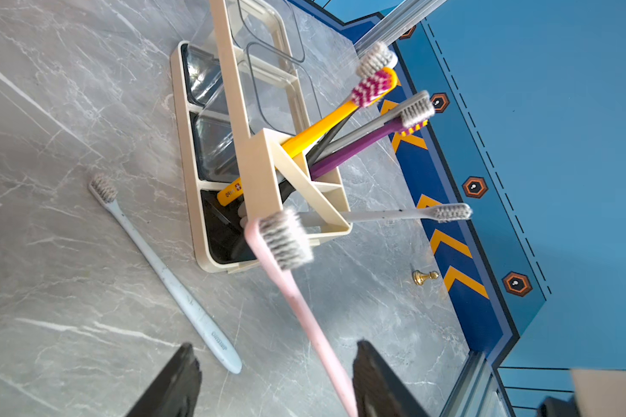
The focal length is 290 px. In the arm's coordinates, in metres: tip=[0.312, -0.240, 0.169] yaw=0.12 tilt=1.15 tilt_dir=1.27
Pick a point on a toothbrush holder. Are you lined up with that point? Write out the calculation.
Toothbrush holder: pixel (253, 164)
Spot straight below the gripper: (125, 363)
Gap right in the image ≈ 0.027 m
Gap up in the image ≈ 0.114 m
Image right, in the arm's axes = (cos(yaw), sin(yaw)) = (cos(0.12), sin(0.12)) = (0.993, 0.120)
Image up, in the arm's axes = (-sin(yaw), cos(yaw)) = (-0.120, 0.993)
Move = gap right × image right + gap up × image up = 0.027 × (0.993, 0.120) + 0.114 × (-0.120, 0.993) = (0.013, 0.116) m
Goal = tip + move = (0.312, -0.240) + (0.013, 0.116) = (0.325, -0.124) m
Distance to move = √(0.013² + 0.116²) = 0.117 m
Lined up (within 0.02 m)? 0.117 ≥ 0.02, so no
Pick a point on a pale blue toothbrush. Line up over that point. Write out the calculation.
Pale blue toothbrush: pixel (164, 270)
Spot straight below the gripper: (125, 363)
Gap right in the image ≈ 0.012 m
Gap up in the image ≈ 0.060 m
Image right, in the arm's axes = (cos(yaw), sin(yaw)) = (cos(0.12), sin(0.12)) = (0.993, 0.120)
Image up, in the arm's axes = (-sin(yaw), cos(yaw)) = (-0.120, 0.993)
Move = gap right × image right + gap up × image up = 0.012 × (0.993, 0.120) + 0.060 × (-0.120, 0.993) = (0.005, 0.061) m
Goal = tip + move = (0.312, -0.240) + (0.005, 0.061) = (0.317, -0.179) m
Distance to move = √(0.005² + 0.061²) = 0.061 m
Lined up before the move (within 0.02 m)? 0.061 ≥ 0.02, so no
